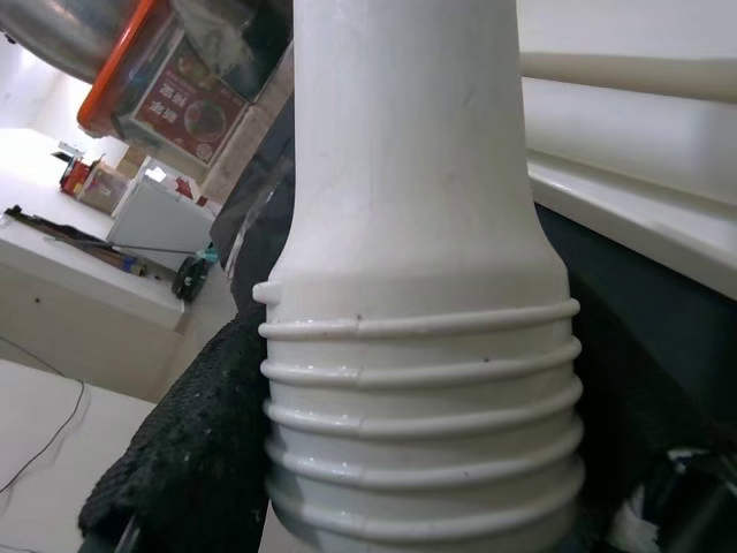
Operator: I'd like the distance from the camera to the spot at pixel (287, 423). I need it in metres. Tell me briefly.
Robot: Relative to the camera, the spot at pixel (287, 423) sits at a depth of 0.064 metres.
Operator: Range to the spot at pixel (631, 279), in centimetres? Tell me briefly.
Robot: The spot at pixel (631, 279) appears at a camera distance of 15.3 centimetres.
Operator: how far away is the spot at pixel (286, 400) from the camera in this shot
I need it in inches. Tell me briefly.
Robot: The spot at pixel (286, 400) appears at a camera distance of 2.6 inches.
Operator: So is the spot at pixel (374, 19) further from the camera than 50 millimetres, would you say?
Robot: yes
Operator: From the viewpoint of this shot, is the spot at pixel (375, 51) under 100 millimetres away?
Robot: yes
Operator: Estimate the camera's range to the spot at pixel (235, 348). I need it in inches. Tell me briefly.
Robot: From the viewpoint of this photo, the spot at pixel (235, 348) is 2.8 inches away.
